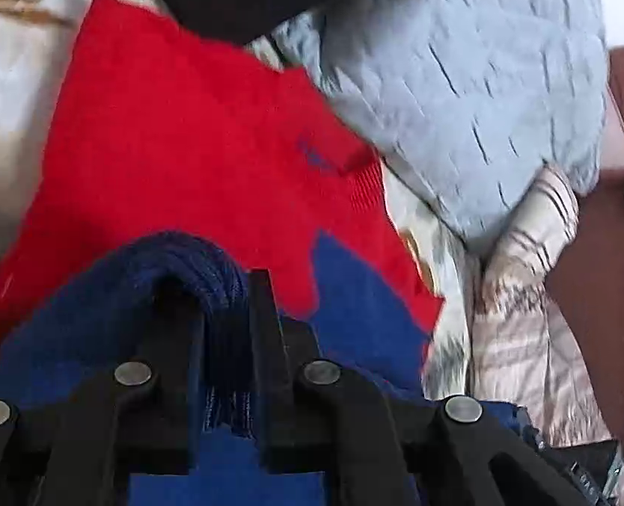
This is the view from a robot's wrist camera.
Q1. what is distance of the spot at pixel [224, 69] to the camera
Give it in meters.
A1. 0.244m

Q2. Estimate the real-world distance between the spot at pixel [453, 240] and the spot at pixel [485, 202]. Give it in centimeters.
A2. 7.7cm

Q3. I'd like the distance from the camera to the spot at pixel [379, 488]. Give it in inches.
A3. 2.3in

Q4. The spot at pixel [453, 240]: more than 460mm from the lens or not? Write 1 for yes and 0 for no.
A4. 1

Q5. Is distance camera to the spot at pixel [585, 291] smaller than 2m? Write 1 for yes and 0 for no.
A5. 1

